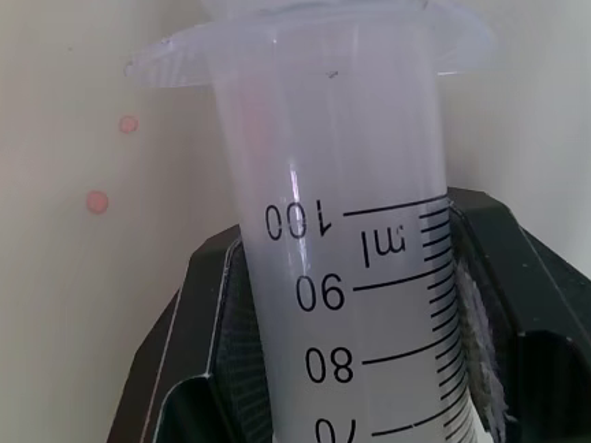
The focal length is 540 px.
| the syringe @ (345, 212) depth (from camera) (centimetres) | 7.5 |
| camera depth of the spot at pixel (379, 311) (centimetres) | 7.7 |
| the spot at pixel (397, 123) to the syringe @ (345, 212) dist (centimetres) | 1.5 |
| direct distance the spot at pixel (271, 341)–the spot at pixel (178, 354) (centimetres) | 1.8 |
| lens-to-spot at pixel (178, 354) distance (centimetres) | 6.8 |
